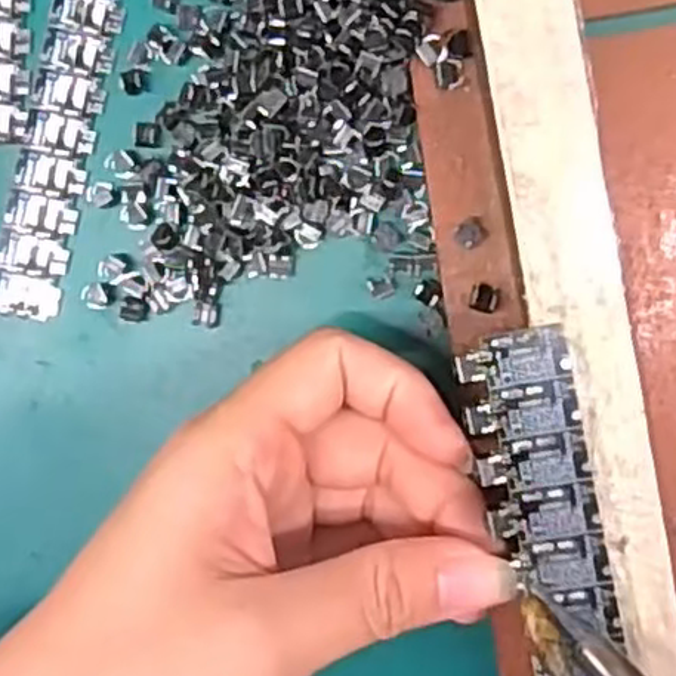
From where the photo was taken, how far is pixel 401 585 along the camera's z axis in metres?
0.20

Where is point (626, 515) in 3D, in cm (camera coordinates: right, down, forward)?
(6.0, 3.7, 20.7)

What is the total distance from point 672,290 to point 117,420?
0.14 meters

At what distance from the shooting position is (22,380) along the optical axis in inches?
10.02

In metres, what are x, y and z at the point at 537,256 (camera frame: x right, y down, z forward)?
(0.042, -0.017, 0.202)

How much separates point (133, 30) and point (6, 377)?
10.0 cm

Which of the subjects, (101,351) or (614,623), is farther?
(101,351)

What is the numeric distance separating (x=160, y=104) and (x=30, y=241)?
5.1 cm

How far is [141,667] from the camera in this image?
0.611ft

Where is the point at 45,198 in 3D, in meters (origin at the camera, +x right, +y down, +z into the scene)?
(-0.079, -0.037, 0.248)

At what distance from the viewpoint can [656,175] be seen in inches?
8.99

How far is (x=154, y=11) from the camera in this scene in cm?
23.8

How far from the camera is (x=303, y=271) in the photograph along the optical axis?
24.6 cm

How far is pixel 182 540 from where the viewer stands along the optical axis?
195 mm

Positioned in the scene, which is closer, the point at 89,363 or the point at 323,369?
the point at 323,369

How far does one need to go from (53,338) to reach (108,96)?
66 mm

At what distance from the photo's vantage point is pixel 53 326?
252 millimetres

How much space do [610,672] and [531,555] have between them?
26 millimetres

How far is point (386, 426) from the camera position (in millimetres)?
221

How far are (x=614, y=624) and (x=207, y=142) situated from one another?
0.15 m

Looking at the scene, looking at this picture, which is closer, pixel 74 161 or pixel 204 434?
pixel 204 434
